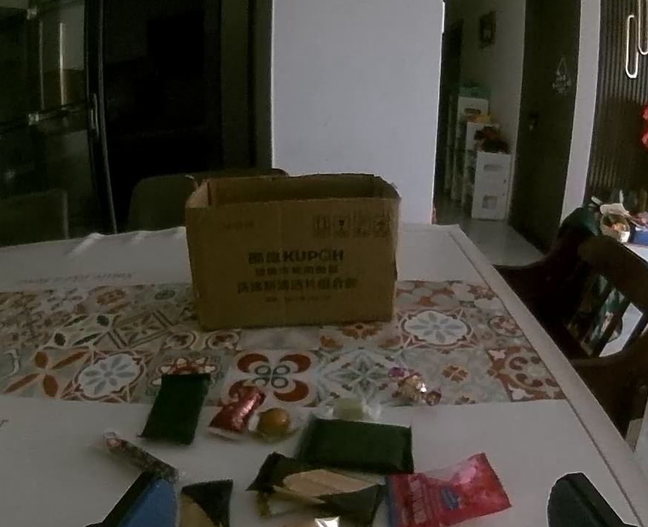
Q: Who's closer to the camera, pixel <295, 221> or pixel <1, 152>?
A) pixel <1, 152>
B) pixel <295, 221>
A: B
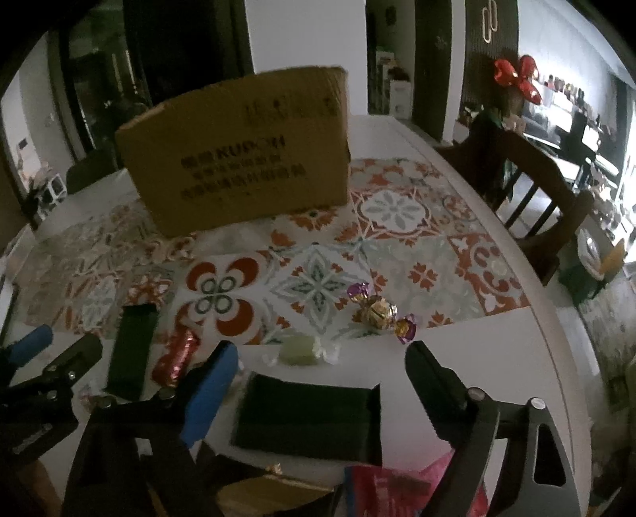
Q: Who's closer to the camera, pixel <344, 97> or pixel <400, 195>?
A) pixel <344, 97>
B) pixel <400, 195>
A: A
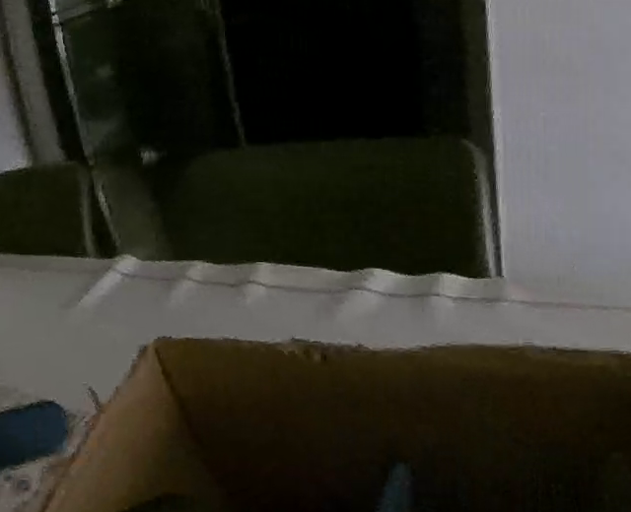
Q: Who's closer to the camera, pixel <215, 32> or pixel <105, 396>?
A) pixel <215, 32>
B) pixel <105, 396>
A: B
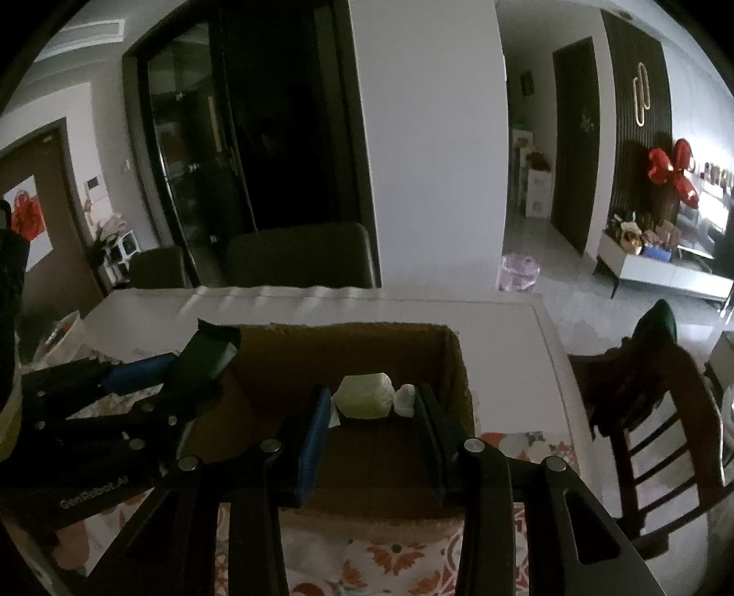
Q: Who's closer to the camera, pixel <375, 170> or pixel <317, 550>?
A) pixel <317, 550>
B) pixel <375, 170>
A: A
